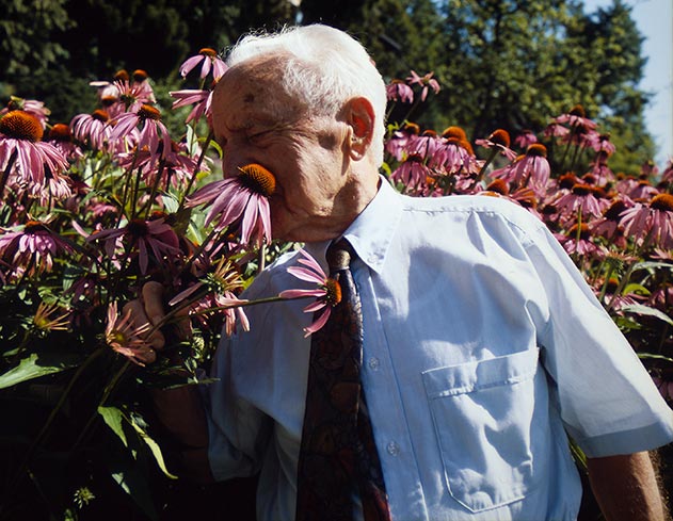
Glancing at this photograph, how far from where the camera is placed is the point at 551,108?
18.4m

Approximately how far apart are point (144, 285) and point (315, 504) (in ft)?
1.71

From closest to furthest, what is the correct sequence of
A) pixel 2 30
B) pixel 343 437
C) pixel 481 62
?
1. pixel 343 437
2. pixel 2 30
3. pixel 481 62

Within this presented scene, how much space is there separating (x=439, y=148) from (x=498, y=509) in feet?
4.43

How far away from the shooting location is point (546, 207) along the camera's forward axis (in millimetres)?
2646

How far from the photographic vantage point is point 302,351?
1.46 meters

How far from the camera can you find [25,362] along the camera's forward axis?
1150 mm

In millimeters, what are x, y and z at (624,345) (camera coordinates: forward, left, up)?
(1299, -557, -165)

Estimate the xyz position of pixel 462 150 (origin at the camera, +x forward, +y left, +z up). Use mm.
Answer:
(2273, -426, 372)

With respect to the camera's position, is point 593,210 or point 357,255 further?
point 593,210

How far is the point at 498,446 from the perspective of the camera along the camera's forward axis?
126cm

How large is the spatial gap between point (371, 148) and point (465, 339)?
45 centimetres

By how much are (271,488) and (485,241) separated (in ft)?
2.38

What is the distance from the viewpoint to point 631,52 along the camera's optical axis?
43406 mm

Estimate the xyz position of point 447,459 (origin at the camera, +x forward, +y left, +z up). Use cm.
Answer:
(124, -20, -37)

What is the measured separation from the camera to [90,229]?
209 cm

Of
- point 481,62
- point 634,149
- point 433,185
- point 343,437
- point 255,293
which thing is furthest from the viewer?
point 634,149

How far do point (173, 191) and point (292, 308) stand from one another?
2.38ft

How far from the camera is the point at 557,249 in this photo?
53.4 inches

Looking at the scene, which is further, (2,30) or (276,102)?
(2,30)

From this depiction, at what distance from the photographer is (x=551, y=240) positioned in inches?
53.9

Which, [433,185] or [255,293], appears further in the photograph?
[433,185]

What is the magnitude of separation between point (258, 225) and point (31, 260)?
25.1 inches
